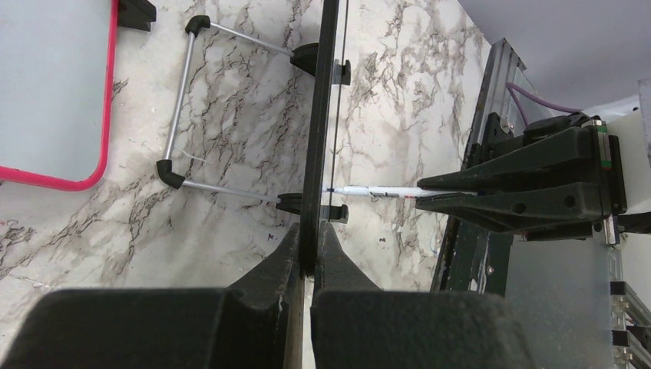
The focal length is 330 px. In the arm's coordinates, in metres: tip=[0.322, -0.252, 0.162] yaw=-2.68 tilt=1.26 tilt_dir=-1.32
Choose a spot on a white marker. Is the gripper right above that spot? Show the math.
White marker: at (405, 192)
Where the gripper would land: (218, 262)
Gap right in the picture ≈ 0.127 m
Gap up in the picture ≈ 0.058 m
Picture right, in the arm's axes = (cos(yaw), sin(yaw)) = (cos(-2.68), sin(-2.68)) = (-0.895, -0.445)
Picture up, in the arm's axes = (-sin(yaw), cos(yaw)) = (0.445, -0.895)
Move = gap right · picture right + gap up · picture up = 0.127 · (-0.895, -0.445) + 0.058 · (0.445, -0.895) = (-0.088, -0.108) m
Target = tip + move = (0.322, -0.252) + (-0.088, -0.108) = (0.234, -0.360) m
Distance to move = √((-0.088)² + (-0.108)²) = 0.139 m
Lined up (within 0.02 m)? 0.139 ≥ 0.02, so no
